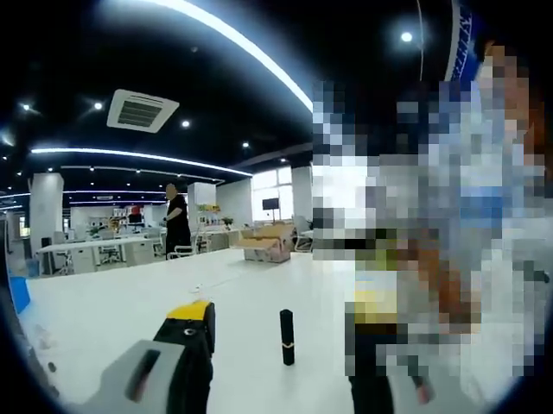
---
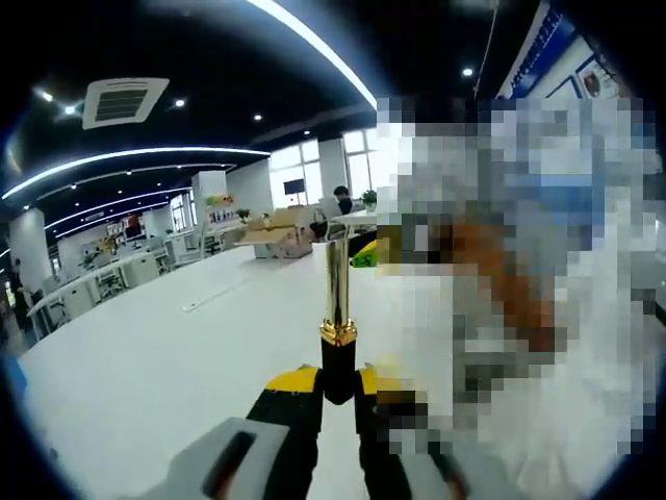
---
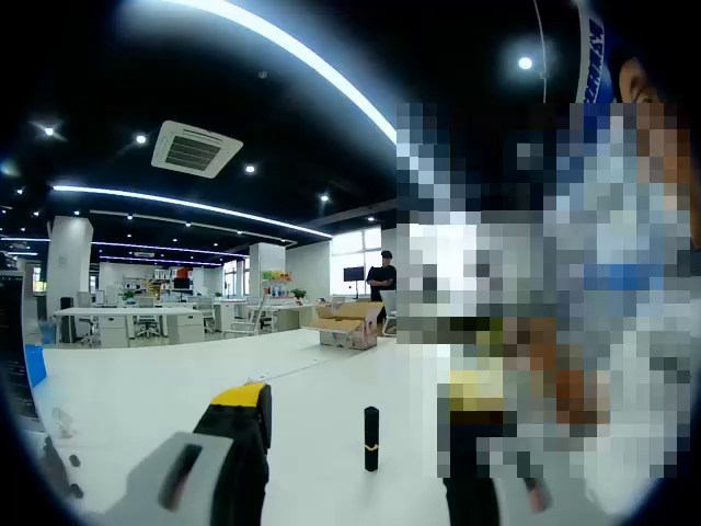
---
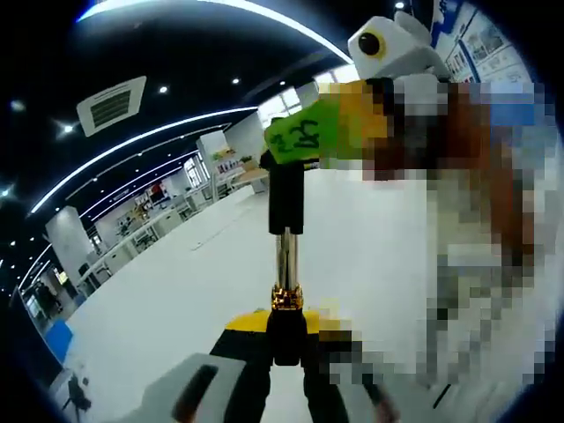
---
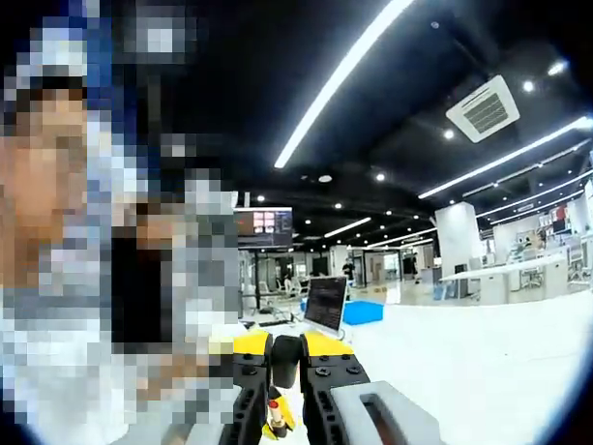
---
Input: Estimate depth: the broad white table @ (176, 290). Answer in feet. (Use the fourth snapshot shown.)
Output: approx. 1.1 ft
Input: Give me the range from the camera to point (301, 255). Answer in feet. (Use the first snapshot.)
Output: approx. 3.5 ft
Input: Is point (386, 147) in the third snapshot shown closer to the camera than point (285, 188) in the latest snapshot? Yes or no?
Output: yes
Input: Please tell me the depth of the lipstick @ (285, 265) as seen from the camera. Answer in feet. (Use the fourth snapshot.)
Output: approx. 0.3 ft
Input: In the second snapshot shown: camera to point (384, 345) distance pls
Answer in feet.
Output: approx. 1.0 ft
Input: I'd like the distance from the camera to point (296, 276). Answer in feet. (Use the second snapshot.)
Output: approx. 2.2 ft
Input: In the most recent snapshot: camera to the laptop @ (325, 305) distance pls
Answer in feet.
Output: approx. 2.7 ft
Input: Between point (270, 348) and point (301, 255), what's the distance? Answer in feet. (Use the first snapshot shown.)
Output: approx. 2.7 ft
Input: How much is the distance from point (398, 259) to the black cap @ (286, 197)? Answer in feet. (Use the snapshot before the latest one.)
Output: approx. 0.7 ft
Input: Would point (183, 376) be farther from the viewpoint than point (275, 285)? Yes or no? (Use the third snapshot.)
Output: no
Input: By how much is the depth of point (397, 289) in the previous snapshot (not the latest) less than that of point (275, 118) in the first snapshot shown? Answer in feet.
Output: 9.9 ft
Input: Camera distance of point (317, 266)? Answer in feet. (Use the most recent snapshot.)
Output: approx. 16.7 ft
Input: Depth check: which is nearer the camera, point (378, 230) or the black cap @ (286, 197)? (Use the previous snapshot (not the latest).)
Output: the black cap @ (286, 197)
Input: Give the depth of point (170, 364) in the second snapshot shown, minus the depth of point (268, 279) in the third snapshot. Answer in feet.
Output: -14.8 ft
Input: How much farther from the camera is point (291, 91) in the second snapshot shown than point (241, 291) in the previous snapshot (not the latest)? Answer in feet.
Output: 8.0 ft
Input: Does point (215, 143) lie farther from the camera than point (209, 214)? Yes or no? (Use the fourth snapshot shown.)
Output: yes
